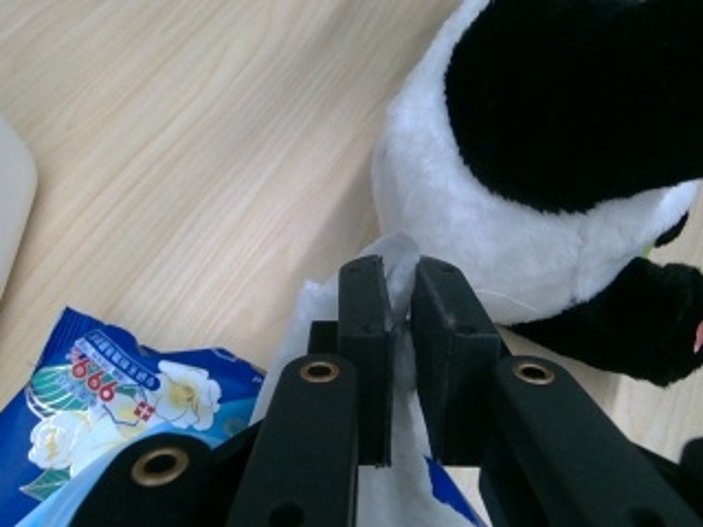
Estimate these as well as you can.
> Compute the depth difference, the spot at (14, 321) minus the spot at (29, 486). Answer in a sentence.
From the viewpoint, the spot at (14, 321) is farther than the spot at (29, 486) by approximately 3.2in.
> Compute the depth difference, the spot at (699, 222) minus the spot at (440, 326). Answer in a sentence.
From the viewpoint, the spot at (699, 222) is farther than the spot at (440, 326) by approximately 7.3in.
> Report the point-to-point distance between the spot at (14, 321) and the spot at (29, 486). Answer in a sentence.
The 3D distance between the spot at (14, 321) and the spot at (29, 486) comes to 4.4in.
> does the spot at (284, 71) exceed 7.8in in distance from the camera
Yes.
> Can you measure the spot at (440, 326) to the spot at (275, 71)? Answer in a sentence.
Measured in 3D, the distance from the spot at (440, 326) to the spot at (275, 71) is 11.1in.
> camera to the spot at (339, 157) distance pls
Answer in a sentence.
From the lens, the spot at (339, 157) is about 11.1in away.
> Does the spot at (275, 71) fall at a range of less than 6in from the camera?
No.
